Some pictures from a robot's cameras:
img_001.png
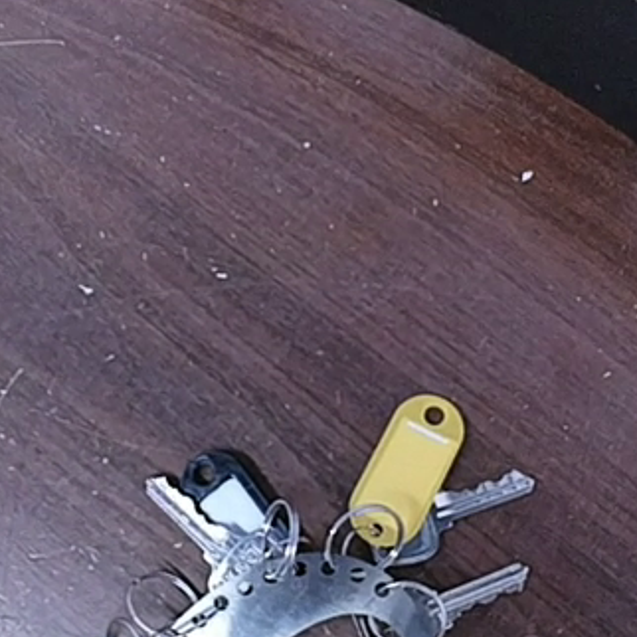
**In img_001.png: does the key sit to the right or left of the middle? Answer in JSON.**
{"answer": "right"}

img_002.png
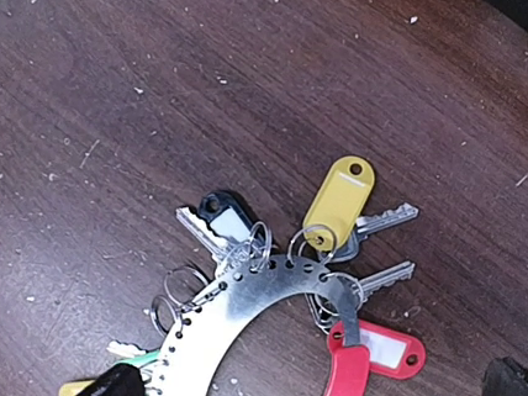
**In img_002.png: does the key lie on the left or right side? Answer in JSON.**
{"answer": "right"}

